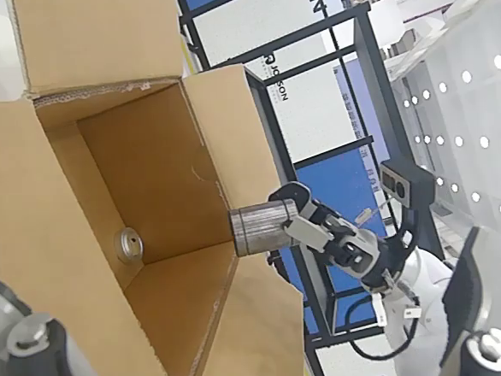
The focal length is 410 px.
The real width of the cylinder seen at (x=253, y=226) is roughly 60 mm.
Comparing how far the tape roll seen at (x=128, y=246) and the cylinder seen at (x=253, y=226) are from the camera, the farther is the tape roll.
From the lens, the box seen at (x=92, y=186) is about 526 mm away.
